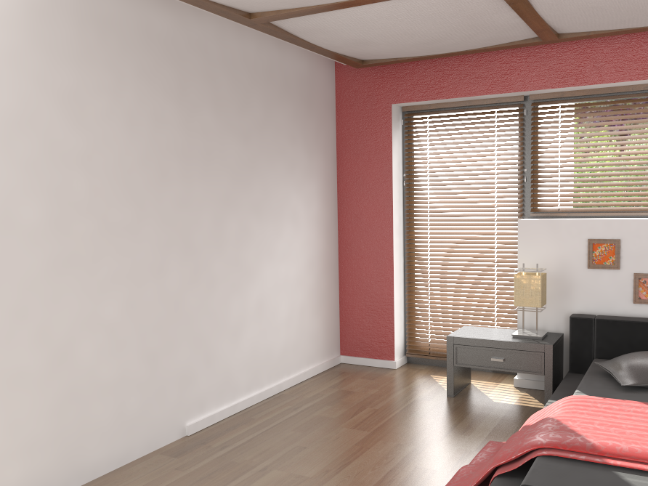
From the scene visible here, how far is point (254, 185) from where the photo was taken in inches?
170

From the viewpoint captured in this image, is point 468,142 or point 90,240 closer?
point 90,240

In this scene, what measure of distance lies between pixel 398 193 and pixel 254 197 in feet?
4.47

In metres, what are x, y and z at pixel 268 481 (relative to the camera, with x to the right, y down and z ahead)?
(-0.27, 1.16, 3.12)

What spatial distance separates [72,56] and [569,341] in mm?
3515

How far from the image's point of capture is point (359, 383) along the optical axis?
4.77 metres

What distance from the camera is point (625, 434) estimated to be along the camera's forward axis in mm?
2631

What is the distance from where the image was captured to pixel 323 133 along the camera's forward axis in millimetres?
5118

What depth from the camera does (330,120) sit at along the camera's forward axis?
5.22 metres

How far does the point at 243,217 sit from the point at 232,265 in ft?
1.08

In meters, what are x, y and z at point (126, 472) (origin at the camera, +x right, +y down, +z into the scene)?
(-1.00, 1.16, 3.27)

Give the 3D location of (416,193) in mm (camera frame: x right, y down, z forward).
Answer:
(746, -397, 5173)

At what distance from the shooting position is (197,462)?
11.1ft

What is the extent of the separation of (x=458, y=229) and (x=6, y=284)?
3.29 meters

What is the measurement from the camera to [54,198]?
118 inches

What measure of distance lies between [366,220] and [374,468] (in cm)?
238

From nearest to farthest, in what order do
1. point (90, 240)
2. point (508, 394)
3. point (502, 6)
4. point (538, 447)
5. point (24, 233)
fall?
1. point (538, 447)
2. point (24, 233)
3. point (90, 240)
4. point (502, 6)
5. point (508, 394)

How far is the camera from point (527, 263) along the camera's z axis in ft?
14.7

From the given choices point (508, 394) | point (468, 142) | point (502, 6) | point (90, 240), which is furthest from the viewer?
point (468, 142)

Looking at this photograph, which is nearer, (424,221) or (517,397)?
(517,397)

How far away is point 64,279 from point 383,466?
1.81 meters

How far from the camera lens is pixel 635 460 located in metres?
2.42

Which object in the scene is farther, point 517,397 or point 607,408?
point 517,397
